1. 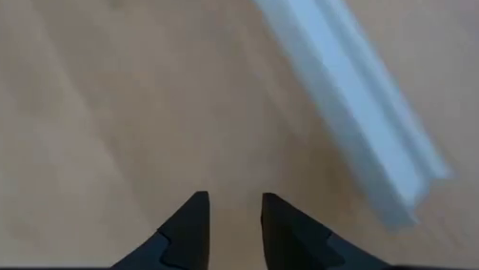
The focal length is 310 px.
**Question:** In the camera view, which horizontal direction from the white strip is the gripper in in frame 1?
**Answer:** Left

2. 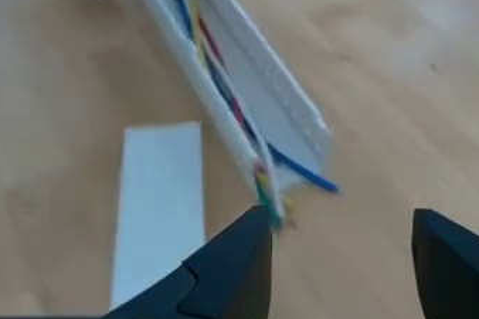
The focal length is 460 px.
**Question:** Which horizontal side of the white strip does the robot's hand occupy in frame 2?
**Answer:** Right

